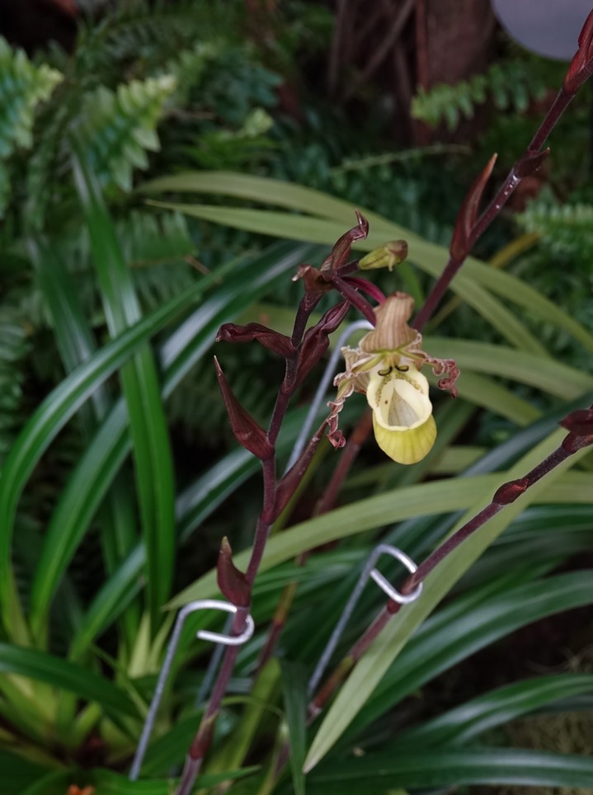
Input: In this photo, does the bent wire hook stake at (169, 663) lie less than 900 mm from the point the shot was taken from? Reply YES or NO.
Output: YES
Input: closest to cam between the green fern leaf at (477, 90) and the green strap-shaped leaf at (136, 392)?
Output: That would be the green strap-shaped leaf.
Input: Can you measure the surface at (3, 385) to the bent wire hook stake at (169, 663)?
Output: I'd say 194 mm.
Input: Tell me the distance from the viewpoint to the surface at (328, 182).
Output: Close to 664 mm.
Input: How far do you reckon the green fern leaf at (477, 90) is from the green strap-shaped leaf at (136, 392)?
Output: They're about 343 mm apart.
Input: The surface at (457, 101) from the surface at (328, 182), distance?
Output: It's about 110 mm.
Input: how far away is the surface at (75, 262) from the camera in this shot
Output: 579 mm or so.
